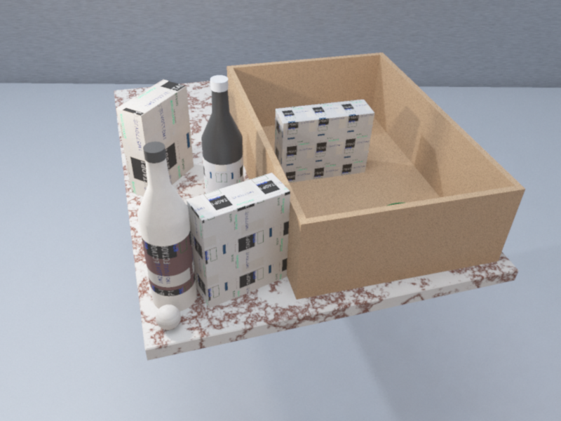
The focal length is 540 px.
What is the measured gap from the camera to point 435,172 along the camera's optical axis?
118.2 cm

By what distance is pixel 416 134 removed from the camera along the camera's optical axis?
1.24 metres

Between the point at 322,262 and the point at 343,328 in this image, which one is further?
the point at 343,328

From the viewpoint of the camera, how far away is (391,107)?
4.404 feet

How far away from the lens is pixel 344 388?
1814mm

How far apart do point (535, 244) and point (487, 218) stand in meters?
1.66

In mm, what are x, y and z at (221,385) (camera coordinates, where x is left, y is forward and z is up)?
(195, 1810, -584)

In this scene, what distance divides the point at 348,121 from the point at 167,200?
19.75 inches

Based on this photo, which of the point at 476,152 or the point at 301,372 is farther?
the point at 301,372

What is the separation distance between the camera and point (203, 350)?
75.55 inches

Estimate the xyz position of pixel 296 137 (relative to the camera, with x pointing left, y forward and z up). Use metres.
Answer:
(-0.033, 1.134, 0.153)

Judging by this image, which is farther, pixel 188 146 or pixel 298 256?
pixel 188 146

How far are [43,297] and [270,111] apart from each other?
1282 mm

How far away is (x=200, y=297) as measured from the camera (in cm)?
94.0

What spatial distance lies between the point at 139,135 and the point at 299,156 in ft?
1.11

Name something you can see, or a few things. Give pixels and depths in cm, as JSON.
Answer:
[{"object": "ball", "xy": [167, 317], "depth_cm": 85.8}, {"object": "bottle", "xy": [221, 142], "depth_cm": 96.7}, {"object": "box", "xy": [240, 238], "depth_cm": 86.2}]

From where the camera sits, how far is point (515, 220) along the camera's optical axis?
8.325 feet

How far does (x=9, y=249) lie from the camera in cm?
229.8
